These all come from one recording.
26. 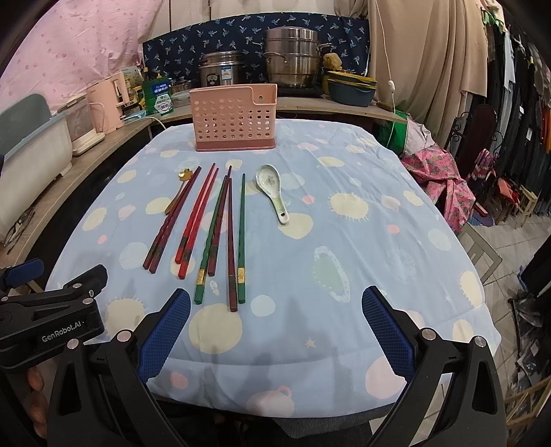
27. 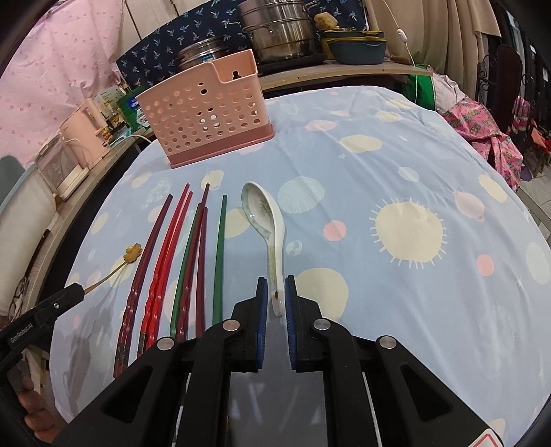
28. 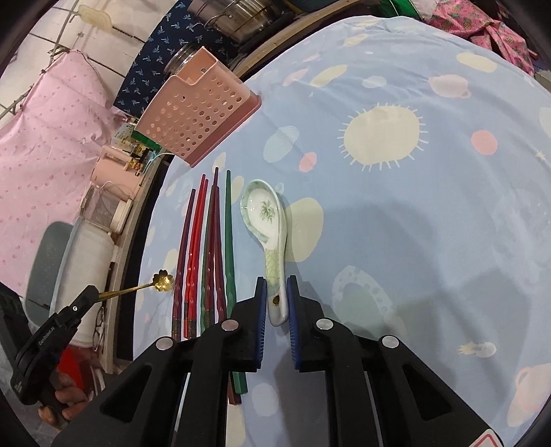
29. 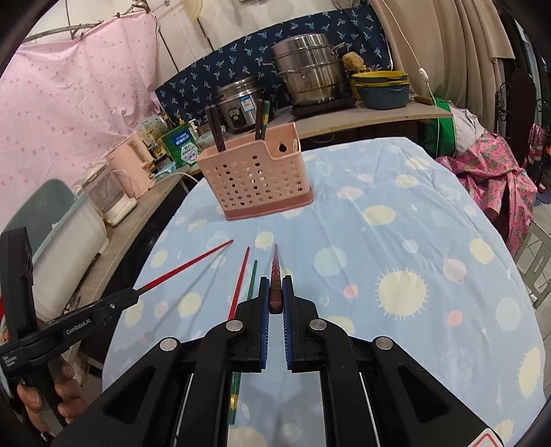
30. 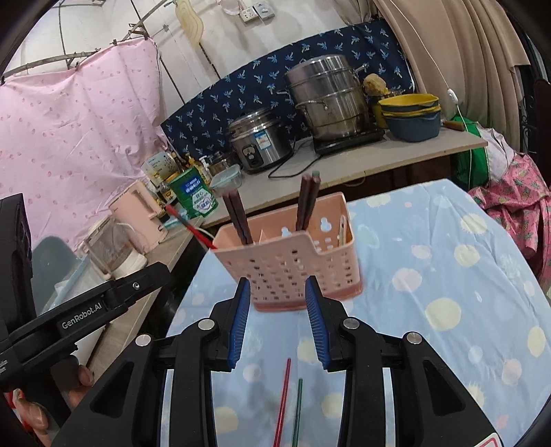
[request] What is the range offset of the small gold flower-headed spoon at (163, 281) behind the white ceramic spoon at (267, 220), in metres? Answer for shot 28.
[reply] 0.078 m
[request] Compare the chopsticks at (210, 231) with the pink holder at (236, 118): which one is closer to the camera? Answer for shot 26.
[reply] the chopsticks
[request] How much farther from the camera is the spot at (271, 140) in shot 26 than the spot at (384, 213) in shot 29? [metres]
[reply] 0.139 m
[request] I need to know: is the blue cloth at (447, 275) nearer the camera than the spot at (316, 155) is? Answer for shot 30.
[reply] yes
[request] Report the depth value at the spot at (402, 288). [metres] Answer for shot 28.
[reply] 0.088 m
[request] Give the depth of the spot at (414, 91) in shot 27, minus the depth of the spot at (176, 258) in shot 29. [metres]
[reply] 0.180 m
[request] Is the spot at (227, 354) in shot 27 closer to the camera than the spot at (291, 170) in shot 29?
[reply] yes
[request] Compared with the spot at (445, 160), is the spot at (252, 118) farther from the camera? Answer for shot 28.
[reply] yes
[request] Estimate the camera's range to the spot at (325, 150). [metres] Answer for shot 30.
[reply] 0.734 m
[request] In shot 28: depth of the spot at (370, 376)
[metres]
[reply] 0.062 m
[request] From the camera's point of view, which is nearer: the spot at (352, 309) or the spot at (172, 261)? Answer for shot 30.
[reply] the spot at (352, 309)
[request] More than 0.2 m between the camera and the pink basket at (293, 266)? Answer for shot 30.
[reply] yes
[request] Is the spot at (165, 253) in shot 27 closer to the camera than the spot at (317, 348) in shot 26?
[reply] no
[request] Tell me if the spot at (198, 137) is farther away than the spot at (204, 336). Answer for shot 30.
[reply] yes
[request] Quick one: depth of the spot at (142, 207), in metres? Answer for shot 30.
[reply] 0.659 m
